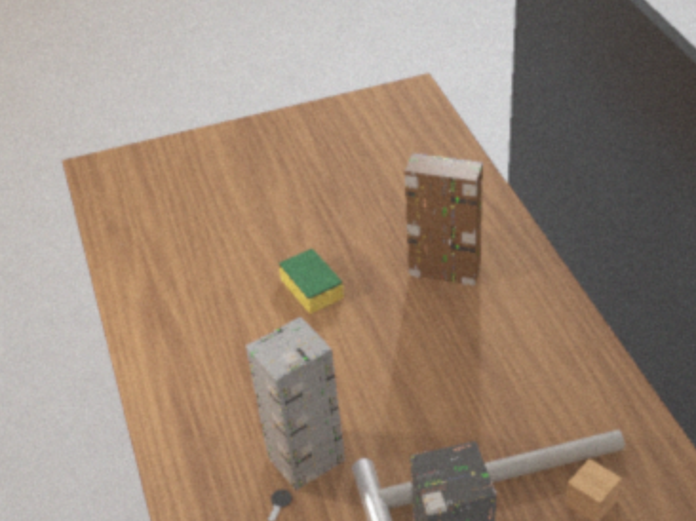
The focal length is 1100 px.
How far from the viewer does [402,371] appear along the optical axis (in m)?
1.457

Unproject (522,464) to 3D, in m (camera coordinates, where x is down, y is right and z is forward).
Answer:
(0.246, 0.209, 1.303)

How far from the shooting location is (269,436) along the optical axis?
1.320 meters

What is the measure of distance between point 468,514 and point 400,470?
0.876 ft

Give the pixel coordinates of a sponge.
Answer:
[310,280]

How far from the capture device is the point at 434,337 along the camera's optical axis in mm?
1499

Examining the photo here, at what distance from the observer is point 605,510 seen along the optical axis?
1264 millimetres

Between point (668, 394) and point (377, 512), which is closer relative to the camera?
point (377, 512)

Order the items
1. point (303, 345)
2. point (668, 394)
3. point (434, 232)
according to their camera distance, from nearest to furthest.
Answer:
point (303, 345), point (434, 232), point (668, 394)

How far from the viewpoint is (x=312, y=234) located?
5.489 feet

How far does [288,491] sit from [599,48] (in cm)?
83.8

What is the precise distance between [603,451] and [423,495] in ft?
1.124

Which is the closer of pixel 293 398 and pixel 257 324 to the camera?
pixel 293 398

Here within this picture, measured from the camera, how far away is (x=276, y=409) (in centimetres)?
124.0

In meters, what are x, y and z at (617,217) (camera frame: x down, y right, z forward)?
(-0.070, 0.438, 1.772)

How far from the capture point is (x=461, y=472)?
1.089 m

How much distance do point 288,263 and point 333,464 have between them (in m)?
0.347

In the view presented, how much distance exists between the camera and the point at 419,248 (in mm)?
1550

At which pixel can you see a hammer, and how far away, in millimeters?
(499,472), 1299 millimeters

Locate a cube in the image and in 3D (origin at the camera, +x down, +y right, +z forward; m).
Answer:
(592, 491), at (0.266, 0.282, 1.243)

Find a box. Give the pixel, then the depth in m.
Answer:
(444, 217), 1.498 m
